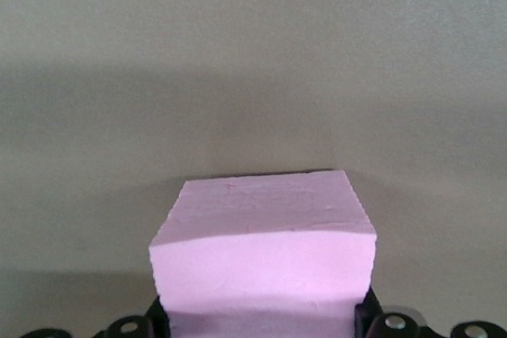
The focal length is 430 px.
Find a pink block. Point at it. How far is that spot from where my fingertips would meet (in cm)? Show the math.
Where the fingertips would meet: pixel (270, 281), depth: about 16.4 cm
Pink block: pixel (262, 259), depth: about 11.6 cm
Ahead = object depth - fingertip depth = 11.6 - 16.4 = -4.8 cm
Right of the fingertips: about 0.1 cm
Down from the fingertips: about -2.4 cm
Distance = sqrt(ahead^2 + right^2 + down^2) = sqrt((-4.8)^2 + 0.1^2 + (-2.4)^2) = 5.4 cm
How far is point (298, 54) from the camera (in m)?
0.17
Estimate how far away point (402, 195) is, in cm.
18.5
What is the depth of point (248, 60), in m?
0.17
